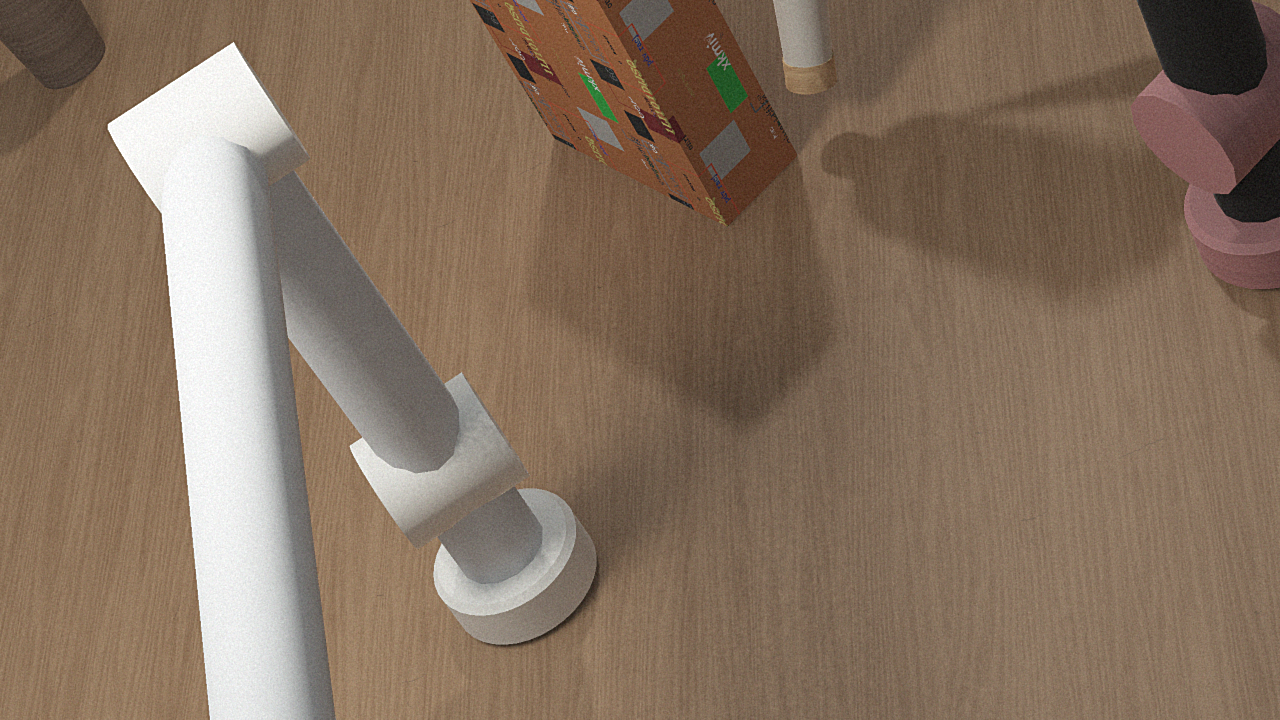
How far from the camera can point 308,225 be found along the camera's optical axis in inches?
60.48

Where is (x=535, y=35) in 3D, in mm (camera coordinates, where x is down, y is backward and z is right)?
(-189, -1880, -61)

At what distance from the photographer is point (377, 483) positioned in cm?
165.7

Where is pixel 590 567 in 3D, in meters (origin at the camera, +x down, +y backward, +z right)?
(0.111, -1.738, -0.027)

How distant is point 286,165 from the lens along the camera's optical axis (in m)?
1.50

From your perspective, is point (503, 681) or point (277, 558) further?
point (503, 681)

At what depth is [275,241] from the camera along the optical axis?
146.7 centimetres

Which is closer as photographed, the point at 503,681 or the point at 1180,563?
the point at 1180,563

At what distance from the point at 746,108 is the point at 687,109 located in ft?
0.15

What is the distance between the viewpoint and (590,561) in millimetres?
1739

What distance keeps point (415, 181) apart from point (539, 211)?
107mm

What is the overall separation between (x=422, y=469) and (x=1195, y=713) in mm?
410

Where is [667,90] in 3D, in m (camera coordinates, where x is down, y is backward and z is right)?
(-0.151, -1.816, 0.015)

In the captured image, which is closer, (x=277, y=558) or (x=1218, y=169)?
(x=277, y=558)

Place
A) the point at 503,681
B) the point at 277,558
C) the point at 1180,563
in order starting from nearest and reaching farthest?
the point at 277,558 → the point at 1180,563 → the point at 503,681

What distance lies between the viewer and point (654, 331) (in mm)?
1853

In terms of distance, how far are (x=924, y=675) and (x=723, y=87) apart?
1.312 ft

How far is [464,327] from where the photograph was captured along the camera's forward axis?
1922 mm

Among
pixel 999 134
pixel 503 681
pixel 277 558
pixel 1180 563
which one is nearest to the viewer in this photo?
pixel 277 558

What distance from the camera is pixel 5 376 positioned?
2.07 m

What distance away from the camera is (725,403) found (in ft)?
5.88

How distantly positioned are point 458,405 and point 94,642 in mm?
338

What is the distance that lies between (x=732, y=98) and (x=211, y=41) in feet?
1.69
